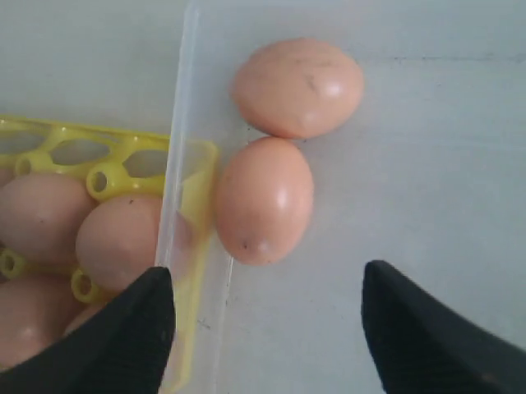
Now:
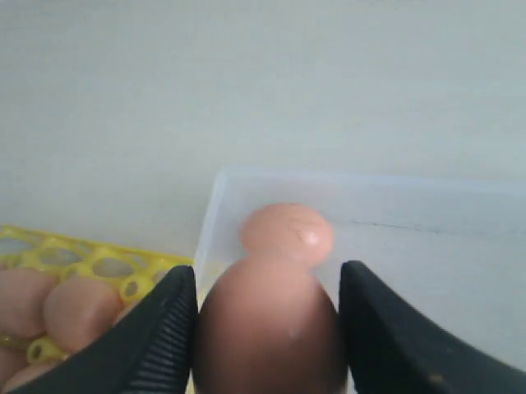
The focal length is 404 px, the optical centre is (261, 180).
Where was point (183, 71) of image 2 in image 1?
out of view
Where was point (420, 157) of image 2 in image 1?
out of view
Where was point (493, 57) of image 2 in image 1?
out of view
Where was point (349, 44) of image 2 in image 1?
out of view
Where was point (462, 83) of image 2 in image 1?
out of view
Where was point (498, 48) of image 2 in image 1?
out of view
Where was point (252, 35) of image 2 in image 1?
out of view
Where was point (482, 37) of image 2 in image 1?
out of view
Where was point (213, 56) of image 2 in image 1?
out of view
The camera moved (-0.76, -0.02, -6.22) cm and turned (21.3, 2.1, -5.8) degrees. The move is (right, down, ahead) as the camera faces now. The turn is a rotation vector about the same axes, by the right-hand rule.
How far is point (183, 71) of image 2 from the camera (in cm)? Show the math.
Same point in image 1: out of view, so can't triangulate
Depth by eye ≈ 35.6 cm
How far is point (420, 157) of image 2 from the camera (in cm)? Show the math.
Same point in image 1: out of view, so can't triangulate
Depth by eye ≈ 26.1 cm
